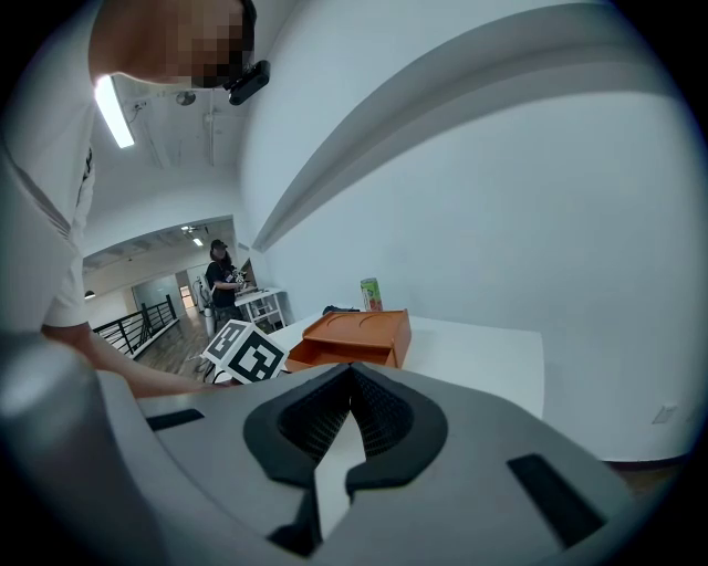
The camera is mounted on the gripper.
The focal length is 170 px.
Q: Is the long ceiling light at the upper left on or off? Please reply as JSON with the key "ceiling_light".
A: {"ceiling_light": "on"}
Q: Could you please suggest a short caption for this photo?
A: Gripper facing an orange box
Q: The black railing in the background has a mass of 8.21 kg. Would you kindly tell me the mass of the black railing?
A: The black railing has a mass of 8.21 kg.
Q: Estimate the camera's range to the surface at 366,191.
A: 67.6 cm
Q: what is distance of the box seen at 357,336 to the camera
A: 36.1 cm
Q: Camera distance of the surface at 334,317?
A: 50.7 cm
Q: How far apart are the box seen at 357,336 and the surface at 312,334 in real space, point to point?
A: 13.4 cm
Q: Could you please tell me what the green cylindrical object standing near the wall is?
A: It is a drink can.
